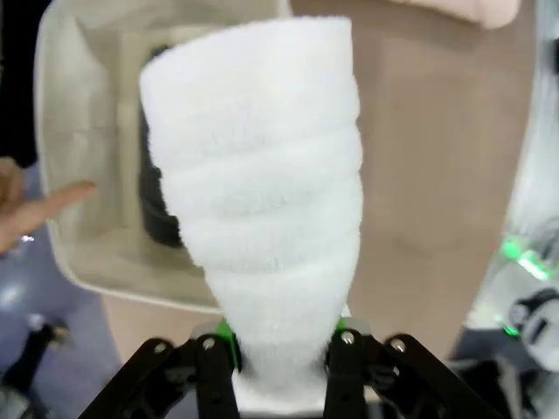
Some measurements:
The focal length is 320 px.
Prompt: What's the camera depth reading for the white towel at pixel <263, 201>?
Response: Close to 88 mm.

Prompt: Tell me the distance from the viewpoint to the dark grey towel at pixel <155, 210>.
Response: 303 mm or so.

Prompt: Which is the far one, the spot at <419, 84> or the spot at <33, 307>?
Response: I think the spot at <33, 307>.

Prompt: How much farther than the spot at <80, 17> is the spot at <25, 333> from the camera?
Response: 1449 mm.

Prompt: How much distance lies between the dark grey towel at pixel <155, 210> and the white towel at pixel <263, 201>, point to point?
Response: Just about 247 mm.

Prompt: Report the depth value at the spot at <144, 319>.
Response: Looks like 461 mm.

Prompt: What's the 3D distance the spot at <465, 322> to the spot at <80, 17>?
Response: Around 657 mm.

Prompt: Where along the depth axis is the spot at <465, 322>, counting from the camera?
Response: Somewhere near 438 mm.

